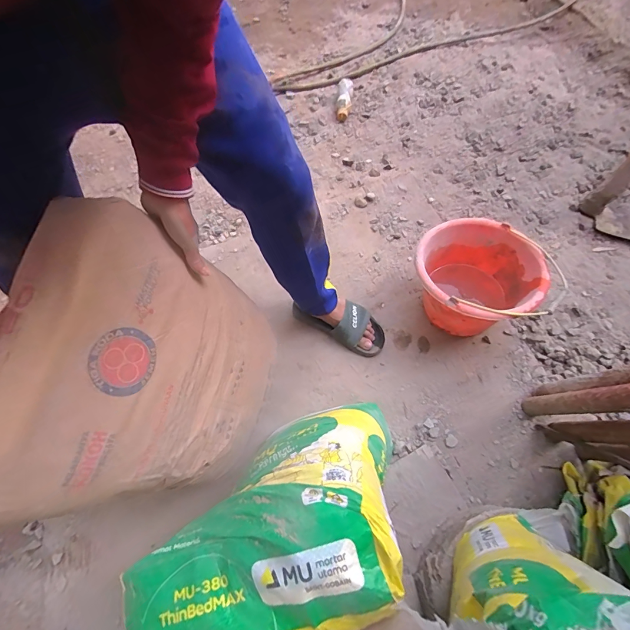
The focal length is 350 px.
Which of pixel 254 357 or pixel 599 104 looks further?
pixel 599 104

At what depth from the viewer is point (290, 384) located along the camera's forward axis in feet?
2.97

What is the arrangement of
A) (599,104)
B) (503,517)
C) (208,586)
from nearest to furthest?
(208,586) < (503,517) < (599,104)

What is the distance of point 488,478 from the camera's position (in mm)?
775

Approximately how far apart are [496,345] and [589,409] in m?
0.31

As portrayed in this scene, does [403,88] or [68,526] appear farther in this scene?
[403,88]

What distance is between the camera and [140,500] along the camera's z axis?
800 mm

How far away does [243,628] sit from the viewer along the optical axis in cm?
39.6

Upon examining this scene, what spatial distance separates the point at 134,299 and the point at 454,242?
32.07 inches

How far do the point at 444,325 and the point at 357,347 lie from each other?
23.0 centimetres

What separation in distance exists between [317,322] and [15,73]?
698mm

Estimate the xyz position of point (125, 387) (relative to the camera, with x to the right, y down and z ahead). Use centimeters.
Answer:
(-24.3, 9.3, 45.5)

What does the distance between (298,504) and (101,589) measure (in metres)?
0.62

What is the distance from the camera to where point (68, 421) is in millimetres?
398

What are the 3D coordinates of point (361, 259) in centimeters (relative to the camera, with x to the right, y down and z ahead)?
(13.8, -16.5, 106.0)

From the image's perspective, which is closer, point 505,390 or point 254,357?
point 254,357

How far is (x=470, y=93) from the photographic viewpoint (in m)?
1.38

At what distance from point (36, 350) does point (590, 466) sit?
1013 mm

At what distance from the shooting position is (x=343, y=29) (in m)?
1.68

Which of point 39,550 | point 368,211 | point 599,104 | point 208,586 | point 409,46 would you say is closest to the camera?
point 208,586

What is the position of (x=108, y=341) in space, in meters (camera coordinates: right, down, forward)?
(-0.257, 0.033, 0.440)

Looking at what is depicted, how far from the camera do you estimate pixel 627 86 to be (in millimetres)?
1398

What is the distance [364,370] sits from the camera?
918mm
